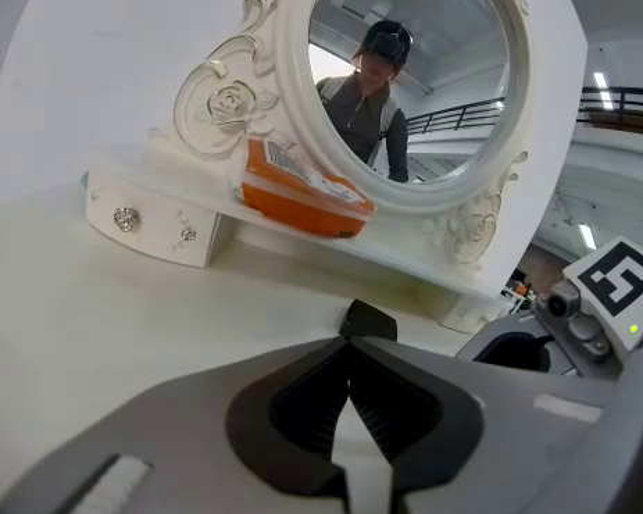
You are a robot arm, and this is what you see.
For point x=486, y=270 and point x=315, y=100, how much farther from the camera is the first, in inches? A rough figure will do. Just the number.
8
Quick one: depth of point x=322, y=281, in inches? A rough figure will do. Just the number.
13
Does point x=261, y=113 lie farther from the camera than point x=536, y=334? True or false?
True
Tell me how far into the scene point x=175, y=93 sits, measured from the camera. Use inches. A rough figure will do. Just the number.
9
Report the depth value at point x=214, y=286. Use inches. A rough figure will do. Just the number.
9
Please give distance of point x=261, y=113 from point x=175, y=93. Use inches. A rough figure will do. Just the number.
5
